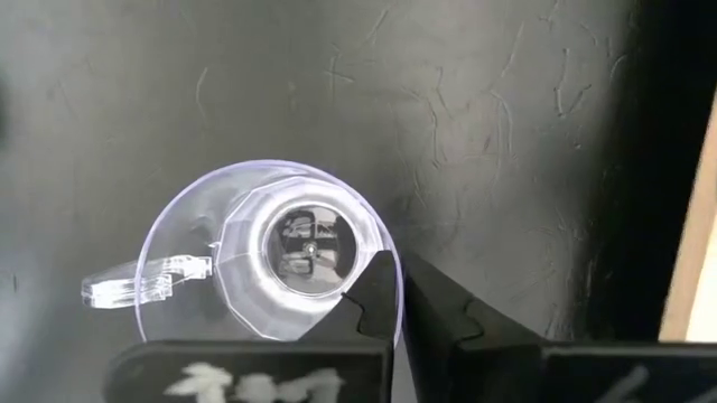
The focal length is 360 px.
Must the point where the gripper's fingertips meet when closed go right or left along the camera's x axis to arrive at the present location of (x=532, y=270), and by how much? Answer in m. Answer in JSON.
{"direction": "right", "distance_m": 0.071}

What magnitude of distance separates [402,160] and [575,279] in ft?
0.324

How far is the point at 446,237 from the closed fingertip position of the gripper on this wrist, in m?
0.071

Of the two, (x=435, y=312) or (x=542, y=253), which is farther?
(x=542, y=253)

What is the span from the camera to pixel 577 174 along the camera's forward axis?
16.6cm

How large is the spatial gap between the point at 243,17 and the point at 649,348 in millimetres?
195

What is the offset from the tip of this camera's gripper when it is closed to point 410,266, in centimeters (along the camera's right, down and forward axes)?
(0.2, -0.3, -1.9)

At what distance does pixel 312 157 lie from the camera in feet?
0.580

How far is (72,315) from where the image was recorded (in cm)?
19.3

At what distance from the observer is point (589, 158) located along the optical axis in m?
0.166

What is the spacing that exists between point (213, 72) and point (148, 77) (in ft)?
0.113

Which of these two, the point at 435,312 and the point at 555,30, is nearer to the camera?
the point at 435,312

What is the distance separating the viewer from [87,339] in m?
0.193

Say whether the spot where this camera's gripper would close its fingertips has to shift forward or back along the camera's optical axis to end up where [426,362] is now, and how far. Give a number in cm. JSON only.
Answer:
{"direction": "back", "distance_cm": 3.7}

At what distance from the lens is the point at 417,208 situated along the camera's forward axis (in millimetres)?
174

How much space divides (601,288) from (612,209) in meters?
0.037

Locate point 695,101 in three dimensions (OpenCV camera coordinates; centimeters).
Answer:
(15.0, -4.6, 16.1)

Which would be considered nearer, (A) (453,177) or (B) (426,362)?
(B) (426,362)

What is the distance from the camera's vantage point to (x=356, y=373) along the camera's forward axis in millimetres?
34

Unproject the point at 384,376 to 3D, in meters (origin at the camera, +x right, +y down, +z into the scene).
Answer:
(0.002, 0.017, 0.036)

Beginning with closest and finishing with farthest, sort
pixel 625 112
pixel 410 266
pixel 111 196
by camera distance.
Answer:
pixel 410 266 < pixel 625 112 < pixel 111 196

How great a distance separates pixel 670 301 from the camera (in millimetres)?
135

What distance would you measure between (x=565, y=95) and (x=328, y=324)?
6.25 inches

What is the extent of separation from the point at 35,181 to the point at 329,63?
168mm

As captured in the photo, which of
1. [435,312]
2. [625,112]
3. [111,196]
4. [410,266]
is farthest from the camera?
[111,196]

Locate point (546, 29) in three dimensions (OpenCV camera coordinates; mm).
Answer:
(85, -80, 164)

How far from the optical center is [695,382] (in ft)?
0.112
